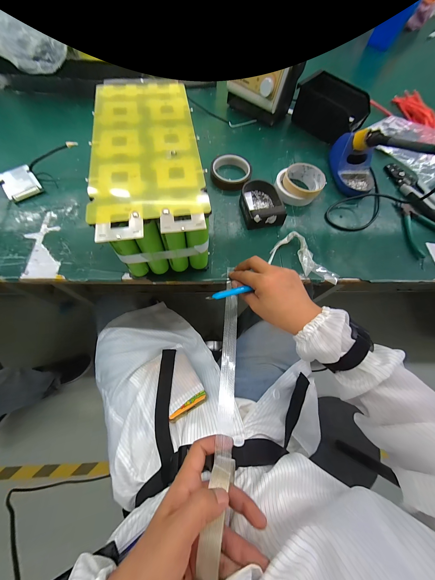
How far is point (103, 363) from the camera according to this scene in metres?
0.47

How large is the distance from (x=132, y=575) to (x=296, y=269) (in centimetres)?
40.3

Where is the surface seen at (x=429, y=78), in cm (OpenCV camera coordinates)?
(81.8, -81.7, 77.0)

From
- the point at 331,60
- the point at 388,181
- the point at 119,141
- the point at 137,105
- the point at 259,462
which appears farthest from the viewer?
the point at 331,60

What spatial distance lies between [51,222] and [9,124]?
1.253 feet

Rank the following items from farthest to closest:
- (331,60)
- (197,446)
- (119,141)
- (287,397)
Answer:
(331,60) → (287,397) → (119,141) → (197,446)

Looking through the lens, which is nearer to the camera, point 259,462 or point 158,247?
point 158,247

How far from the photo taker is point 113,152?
0.858ft

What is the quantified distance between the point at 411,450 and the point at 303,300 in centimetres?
21.2

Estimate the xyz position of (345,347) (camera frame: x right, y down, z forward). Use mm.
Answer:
(169, 76, 262)

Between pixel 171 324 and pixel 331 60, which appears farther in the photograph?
pixel 331 60

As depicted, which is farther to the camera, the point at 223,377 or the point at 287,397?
the point at 287,397

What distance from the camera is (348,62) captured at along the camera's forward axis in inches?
33.17

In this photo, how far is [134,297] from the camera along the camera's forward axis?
1008 mm

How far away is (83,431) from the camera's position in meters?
0.88

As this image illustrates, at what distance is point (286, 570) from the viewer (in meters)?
0.17

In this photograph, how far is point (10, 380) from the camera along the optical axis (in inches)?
24.41

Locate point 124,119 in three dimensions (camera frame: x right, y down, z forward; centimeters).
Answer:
(-13.5, -24.8, 29.0)

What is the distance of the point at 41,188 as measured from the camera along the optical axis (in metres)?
0.41

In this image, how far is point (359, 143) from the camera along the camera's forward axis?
0.41 meters

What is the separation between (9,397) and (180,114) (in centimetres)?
94.4

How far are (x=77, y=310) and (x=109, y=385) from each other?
80.2 centimetres

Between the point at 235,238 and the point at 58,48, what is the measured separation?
60.9cm
